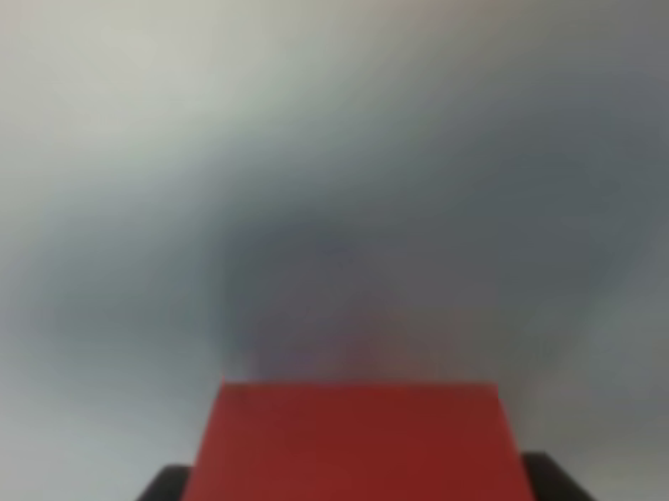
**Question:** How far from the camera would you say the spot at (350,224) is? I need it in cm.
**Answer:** Depth: 12.7 cm.

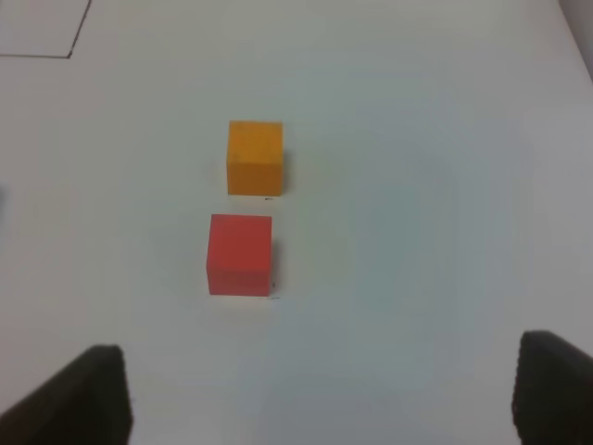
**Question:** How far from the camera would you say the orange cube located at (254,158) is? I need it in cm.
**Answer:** Depth: 41.1 cm.

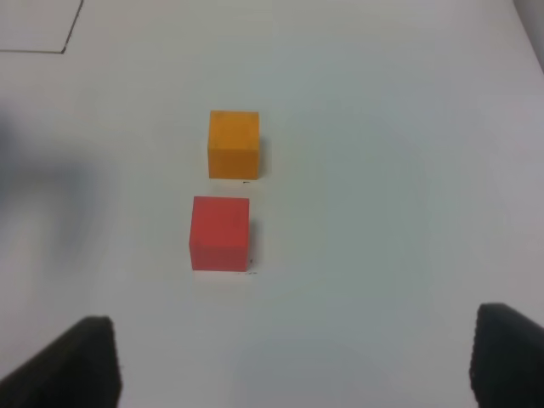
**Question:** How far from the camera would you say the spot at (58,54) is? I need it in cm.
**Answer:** Depth: 52.4 cm.

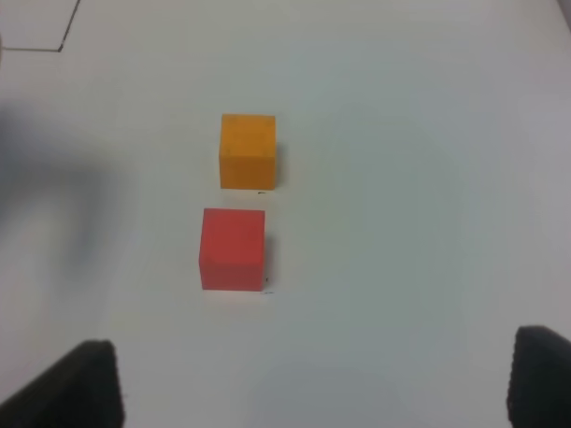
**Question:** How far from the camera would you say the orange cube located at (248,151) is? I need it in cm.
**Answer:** Depth: 41.1 cm.

